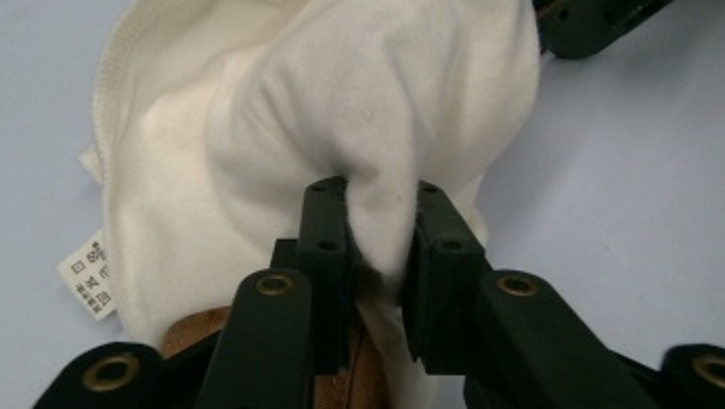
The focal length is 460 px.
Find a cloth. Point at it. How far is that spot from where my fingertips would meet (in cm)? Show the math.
Where the fingertips would meet: pixel (378, 218), depth ≈ 11.2 cm
Cloth: pixel (298, 70), depth ≈ 9.9 cm
Ahead = object depth - fingertip depth = 9.9 - 11.2 = -1.3 cm
Right of the fingertips ≈ -1.8 cm
Down from the fingertips ≈ -3.2 cm
Total distance = √(ahead² + right² + down²) = √((-1.3)² + (-1.8)² + (-3.2)²) = 3.9 cm
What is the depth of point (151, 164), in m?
0.13
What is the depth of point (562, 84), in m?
0.14
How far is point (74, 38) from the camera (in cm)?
17.8
